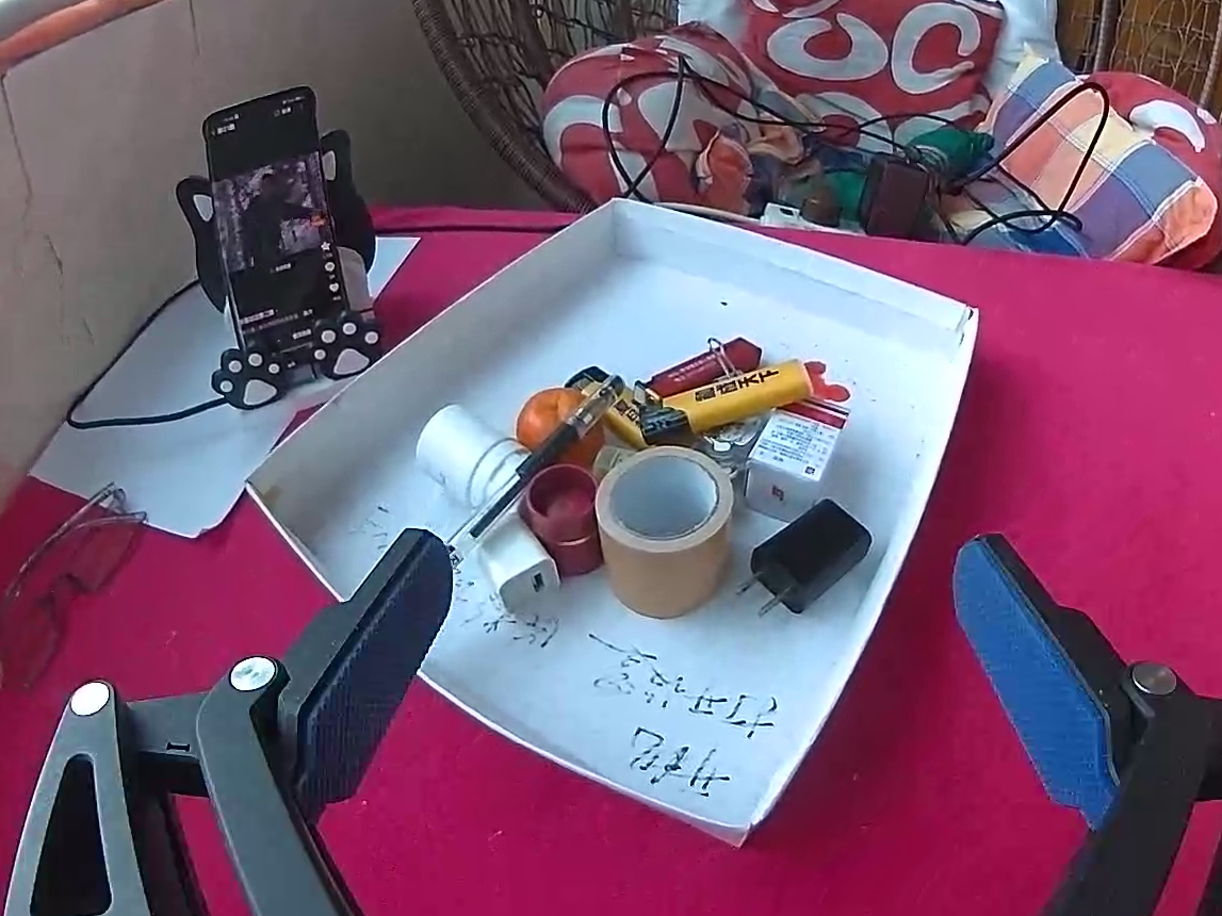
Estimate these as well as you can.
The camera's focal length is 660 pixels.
Assuming the shallow white cardboard tray seen at (701, 712) stays put, should the tape roll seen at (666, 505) be carried down or up in the picture to reach it?

down

Does the tape roll measure over 0.02 m across? Answer yes or no.

yes

